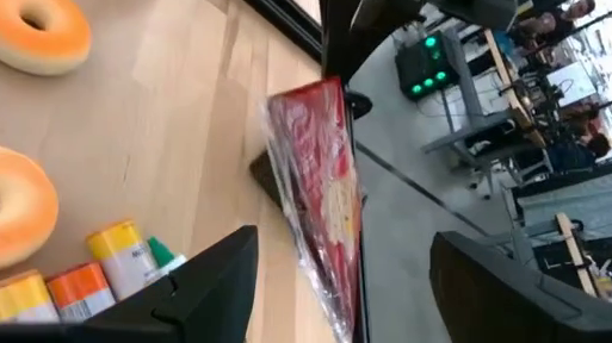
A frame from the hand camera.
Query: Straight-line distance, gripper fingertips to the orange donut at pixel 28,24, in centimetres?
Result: Approx. 32.9 centimetres.
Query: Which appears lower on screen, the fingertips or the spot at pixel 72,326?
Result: The spot at pixel 72,326.
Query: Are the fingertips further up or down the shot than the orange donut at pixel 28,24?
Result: Down.
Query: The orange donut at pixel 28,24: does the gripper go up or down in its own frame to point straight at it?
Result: Up.
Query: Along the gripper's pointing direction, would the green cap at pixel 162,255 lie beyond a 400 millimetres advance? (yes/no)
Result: No.
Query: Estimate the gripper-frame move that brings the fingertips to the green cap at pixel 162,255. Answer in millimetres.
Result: Left: 129 millimetres; down: 113 millimetres; forward: 171 millimetres.
